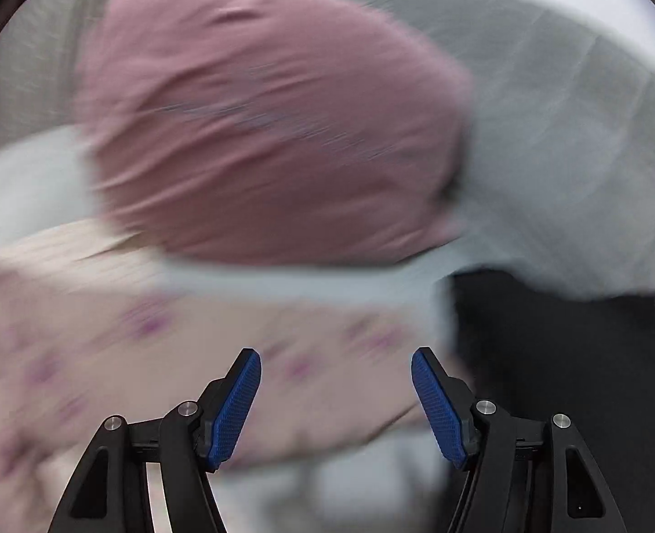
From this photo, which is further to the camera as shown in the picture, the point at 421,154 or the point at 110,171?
the point at 421,154

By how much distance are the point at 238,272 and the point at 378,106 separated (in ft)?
0.79

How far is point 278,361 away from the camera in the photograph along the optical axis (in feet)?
0.76

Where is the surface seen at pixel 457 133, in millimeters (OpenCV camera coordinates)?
(195, -203, 361)

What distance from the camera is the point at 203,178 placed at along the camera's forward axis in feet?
0.85

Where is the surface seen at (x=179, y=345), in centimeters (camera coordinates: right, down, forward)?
(-12.9, 6.8, 21.6)

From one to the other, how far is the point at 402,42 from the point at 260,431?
0.43 metres

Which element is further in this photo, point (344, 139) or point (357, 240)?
point (357, 240)

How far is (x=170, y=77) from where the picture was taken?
0.649ft

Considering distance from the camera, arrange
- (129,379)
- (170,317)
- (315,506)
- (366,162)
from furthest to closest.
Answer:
(366,162) → (170,317) → (129,379) → (315,506)

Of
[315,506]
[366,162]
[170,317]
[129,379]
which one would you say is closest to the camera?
[315,506]

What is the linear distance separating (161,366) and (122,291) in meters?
0.10

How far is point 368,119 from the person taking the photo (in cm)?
27.3

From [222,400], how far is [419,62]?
0.39 m

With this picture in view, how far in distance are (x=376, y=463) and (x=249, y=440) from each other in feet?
0.32

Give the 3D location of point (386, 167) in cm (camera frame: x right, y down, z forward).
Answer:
(6.7, -11.5, 31.0)

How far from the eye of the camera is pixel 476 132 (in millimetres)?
432

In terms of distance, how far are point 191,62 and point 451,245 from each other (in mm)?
478

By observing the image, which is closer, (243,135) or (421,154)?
(243,135)

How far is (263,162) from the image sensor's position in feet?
0.85

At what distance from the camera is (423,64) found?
0.28 meters

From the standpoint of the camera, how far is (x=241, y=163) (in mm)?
255

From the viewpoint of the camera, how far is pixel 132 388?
0.17 metres
